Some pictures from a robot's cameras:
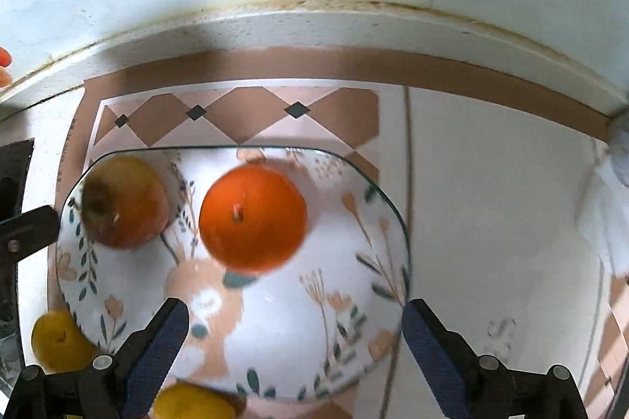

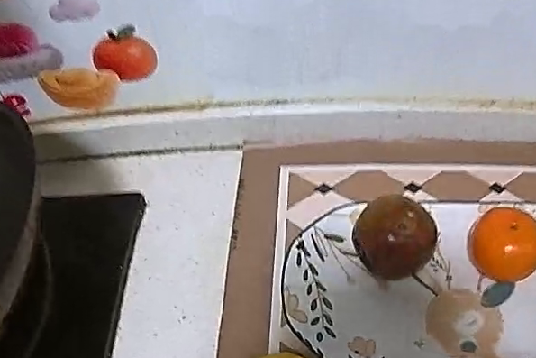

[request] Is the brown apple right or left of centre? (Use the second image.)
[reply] Right
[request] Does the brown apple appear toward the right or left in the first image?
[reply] Left
